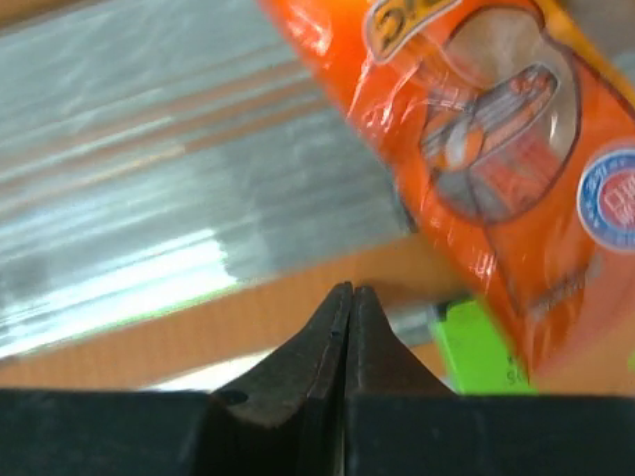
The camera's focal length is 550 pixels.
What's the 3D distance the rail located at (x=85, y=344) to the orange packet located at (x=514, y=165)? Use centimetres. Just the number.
13.1
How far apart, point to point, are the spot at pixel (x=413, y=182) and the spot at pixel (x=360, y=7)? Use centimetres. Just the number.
5.0
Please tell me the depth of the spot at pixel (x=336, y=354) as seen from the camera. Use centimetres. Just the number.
9.6
